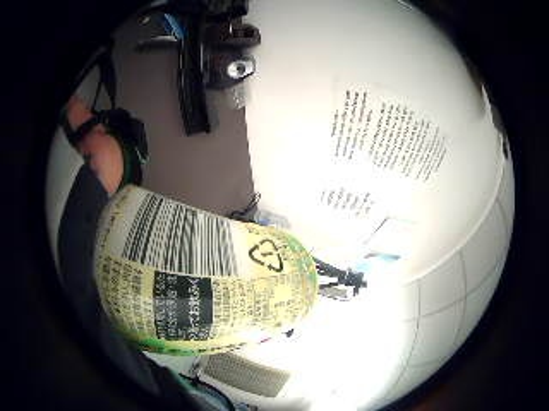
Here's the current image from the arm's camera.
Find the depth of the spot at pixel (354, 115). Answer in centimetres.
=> 25.9 cm.
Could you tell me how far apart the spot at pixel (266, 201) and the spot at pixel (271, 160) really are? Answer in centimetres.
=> 23.5 cm.
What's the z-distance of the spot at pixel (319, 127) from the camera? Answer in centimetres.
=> 32.1 cm.
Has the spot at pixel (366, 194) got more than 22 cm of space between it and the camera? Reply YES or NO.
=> YES.
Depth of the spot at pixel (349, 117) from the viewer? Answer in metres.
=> 0.269 m.
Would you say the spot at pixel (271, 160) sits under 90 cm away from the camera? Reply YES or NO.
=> YES.
